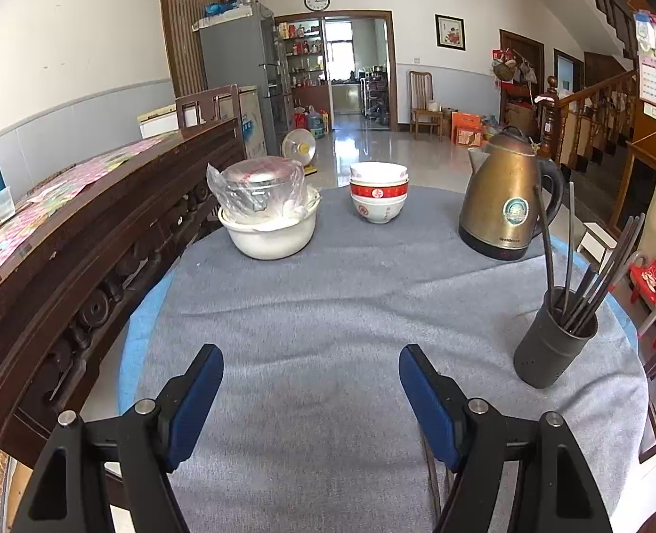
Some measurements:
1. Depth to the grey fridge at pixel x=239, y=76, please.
Depth: 225.9 centimeters.
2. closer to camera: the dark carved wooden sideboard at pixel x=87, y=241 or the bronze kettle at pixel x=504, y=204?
the dark carved wooden sideboard
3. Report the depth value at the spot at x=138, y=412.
That's 6.3 centimeters.
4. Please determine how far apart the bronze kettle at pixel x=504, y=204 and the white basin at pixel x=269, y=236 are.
It comes to 40.1 centimeters.
